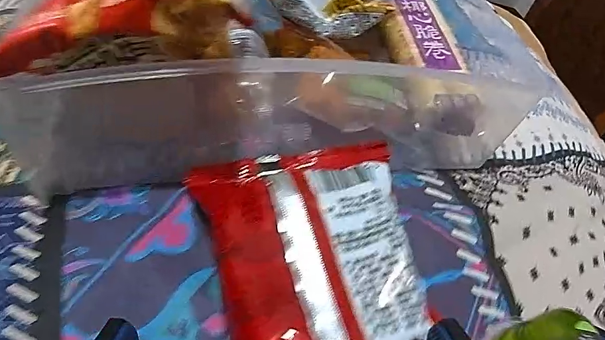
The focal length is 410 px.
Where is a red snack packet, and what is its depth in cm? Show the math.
Pixel: (325, 298)
Endpoints: (226, 309), (415, 271)
Apparent size = √((415 - 226)² + (309 - 271)²) = 193 px
Actual size ≈ 6.8 cm
Distance = focal length × actual size / apparent size = 410 × 6.8 / 193 = 14.4 cm
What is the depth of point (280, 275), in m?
0.136
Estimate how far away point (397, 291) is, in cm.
13.5
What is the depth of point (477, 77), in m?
0.156
